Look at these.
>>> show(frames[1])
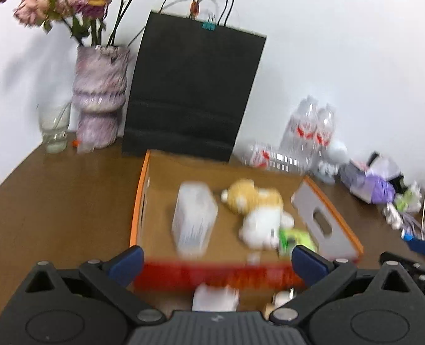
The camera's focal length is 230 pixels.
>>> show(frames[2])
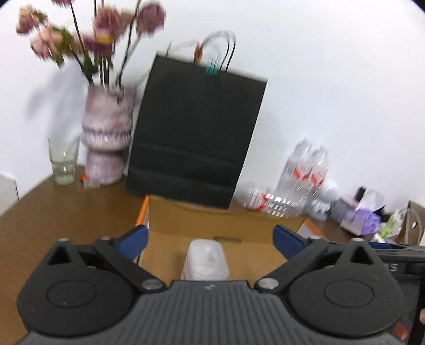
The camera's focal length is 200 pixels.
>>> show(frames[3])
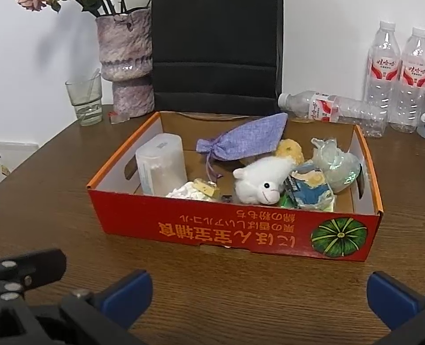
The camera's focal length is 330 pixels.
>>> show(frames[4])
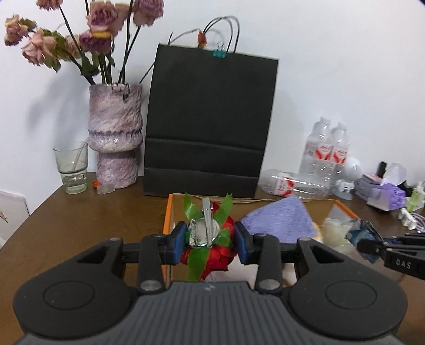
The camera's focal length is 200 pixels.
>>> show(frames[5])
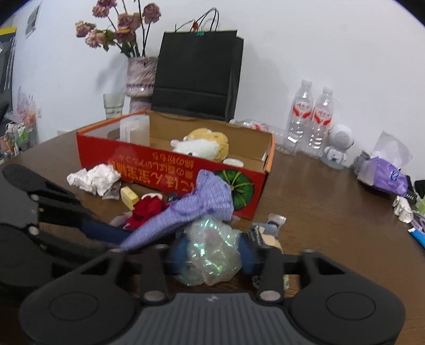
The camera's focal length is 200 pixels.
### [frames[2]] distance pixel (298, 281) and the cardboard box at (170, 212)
I get 30.3cm.

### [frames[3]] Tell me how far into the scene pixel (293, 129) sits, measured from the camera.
Estimated at 51.3cm.

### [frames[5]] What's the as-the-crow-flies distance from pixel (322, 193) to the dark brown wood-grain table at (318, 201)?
They're about 4.4cm apart.

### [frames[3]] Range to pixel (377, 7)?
The depth is 55.2cm.

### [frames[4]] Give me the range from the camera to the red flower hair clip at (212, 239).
About 13.0cm from the camera.

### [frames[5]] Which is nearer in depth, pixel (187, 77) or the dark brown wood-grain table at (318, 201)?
The dark brown wood-grain table at (318, 201) is nearer the lens.

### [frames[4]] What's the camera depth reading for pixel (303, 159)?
It's about 56.7cm away.

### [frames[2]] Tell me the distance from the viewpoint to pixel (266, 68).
About 47.9cm.

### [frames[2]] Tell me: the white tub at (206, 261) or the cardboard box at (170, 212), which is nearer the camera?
It's the white tub.

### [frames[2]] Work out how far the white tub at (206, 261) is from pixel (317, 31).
About 69.0cm.

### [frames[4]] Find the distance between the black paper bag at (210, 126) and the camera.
I'd say 40.7cm.

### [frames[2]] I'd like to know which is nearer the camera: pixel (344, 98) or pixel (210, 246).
Pixel (210, 246) is nearer the lens.

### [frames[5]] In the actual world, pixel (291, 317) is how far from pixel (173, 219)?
About 12.2cm, straight-line.

